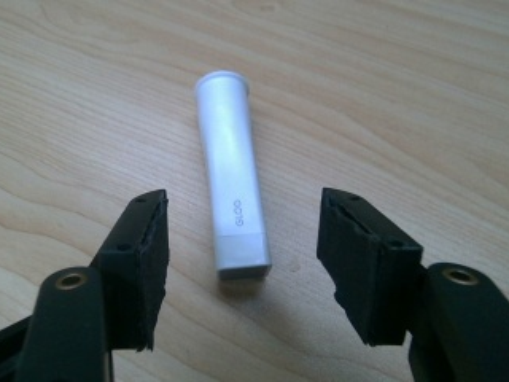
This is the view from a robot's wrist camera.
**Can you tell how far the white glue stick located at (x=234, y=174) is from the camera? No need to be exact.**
14 centimeters

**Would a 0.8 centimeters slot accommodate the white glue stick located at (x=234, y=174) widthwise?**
No

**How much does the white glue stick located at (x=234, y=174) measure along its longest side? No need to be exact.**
9 centimeters

